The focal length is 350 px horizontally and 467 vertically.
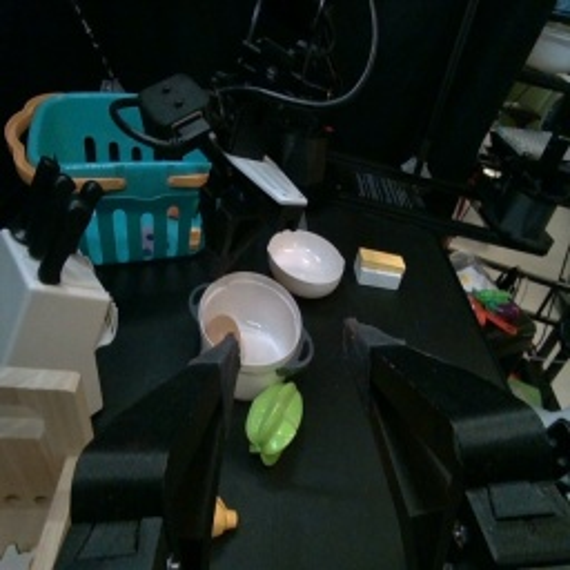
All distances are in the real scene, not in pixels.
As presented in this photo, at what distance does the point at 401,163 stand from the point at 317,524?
96.1 cm

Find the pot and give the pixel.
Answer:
[250, 330]

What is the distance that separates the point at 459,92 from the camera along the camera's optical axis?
1.040 m

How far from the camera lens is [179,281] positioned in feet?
1.726

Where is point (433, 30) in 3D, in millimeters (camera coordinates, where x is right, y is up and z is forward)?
(397, 524, 936)

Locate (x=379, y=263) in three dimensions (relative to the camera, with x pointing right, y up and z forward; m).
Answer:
(0.167, 0.032, 0.625)

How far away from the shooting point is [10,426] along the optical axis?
0.229 m

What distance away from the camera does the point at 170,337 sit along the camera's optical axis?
0.459m

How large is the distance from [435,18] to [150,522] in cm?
111.3

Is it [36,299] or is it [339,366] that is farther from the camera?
[339,366]

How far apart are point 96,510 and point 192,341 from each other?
0.403 metres

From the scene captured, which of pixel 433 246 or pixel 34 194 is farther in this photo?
pixel 433 246

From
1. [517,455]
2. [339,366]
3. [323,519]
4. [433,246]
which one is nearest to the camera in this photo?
[517,455]

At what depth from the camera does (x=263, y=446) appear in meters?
0.359

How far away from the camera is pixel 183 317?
19.11 inches

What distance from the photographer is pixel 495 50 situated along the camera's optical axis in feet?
3.170

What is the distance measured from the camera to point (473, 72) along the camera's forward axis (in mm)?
1010

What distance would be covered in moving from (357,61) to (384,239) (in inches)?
17.60
